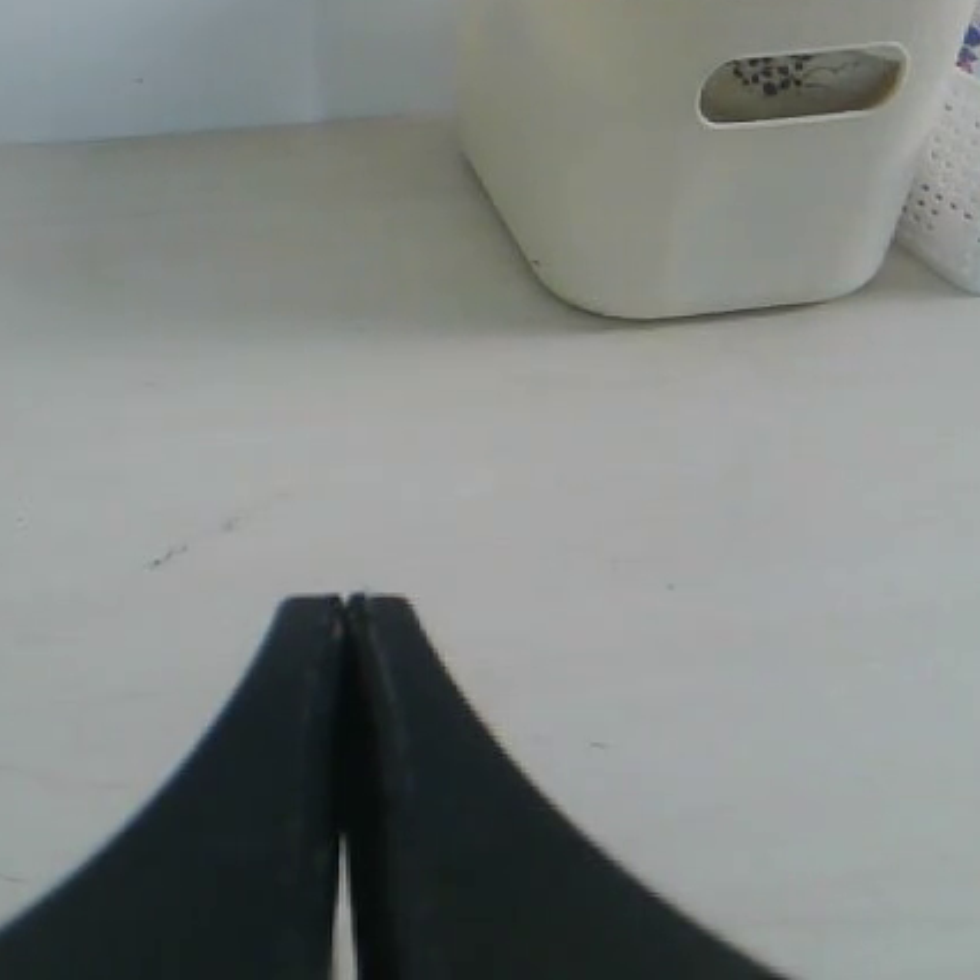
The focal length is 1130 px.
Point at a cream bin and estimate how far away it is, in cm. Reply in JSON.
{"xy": [692, 174], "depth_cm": 44.0}
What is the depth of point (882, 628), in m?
0.346
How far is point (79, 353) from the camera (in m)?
0.482
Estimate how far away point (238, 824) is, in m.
0.075
